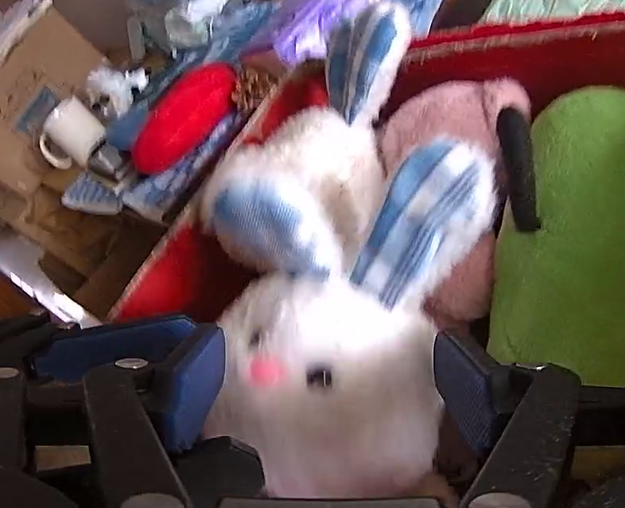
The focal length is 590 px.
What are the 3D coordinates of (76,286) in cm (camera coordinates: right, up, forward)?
(-58.8, -9.0, 140.1)

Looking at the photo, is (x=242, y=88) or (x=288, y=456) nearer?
(x=288, y=456)

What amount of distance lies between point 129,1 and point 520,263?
1099 mm

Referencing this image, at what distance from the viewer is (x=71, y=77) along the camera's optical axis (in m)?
1.177

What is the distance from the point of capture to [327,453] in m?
0.151

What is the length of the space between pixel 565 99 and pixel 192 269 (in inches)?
7.09

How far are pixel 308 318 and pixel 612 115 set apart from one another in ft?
0.392

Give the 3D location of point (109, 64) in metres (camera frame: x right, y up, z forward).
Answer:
(-0.454, 0.409, 1.212)

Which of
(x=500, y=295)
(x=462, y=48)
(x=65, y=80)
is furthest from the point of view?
(x=65, y=80)

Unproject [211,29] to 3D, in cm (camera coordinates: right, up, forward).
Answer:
(-17.8, 38.7, 97.1)

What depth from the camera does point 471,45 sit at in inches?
8.73

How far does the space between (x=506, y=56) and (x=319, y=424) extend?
156mm

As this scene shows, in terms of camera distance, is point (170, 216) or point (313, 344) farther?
point (170, 216)

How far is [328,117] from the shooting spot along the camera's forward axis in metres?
0.238

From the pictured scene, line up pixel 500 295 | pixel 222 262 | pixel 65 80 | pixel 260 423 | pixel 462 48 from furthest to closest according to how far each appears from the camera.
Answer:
pixel 65 80, pixel 222 262, pixel 462 48, pixel 500 295, pixel 260 423

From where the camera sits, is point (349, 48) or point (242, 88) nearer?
point (349, 48)

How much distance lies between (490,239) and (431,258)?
35 millimetres

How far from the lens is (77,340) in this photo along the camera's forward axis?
20.0 cm

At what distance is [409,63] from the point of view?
24.7 centimetres

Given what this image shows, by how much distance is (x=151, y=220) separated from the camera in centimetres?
64.2

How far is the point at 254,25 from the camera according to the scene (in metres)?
0.910

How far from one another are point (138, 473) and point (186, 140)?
630 millimetres

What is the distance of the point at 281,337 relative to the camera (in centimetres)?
15.5
